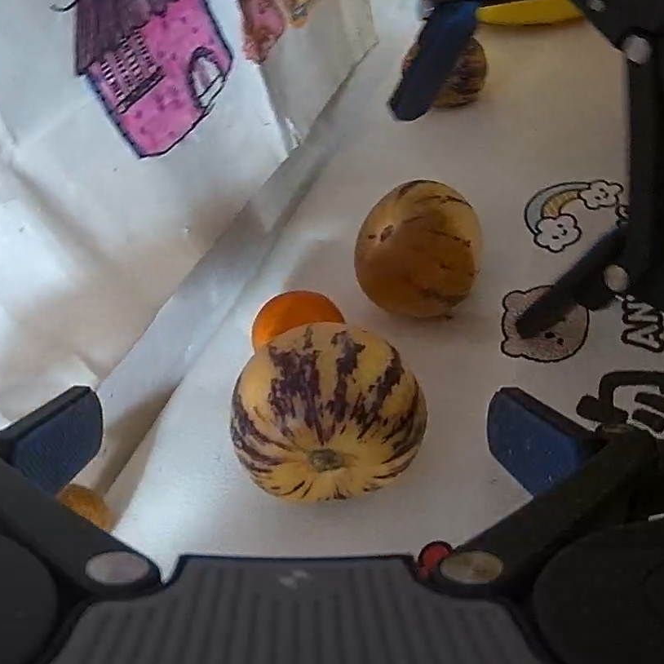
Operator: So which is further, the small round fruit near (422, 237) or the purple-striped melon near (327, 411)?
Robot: the small round fruit
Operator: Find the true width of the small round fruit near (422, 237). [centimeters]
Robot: approximately 4.4 cm
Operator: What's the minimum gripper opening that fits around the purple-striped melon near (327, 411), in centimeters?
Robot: approximately 5.0 cm
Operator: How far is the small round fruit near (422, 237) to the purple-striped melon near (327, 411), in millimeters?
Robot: approximately 77 mm
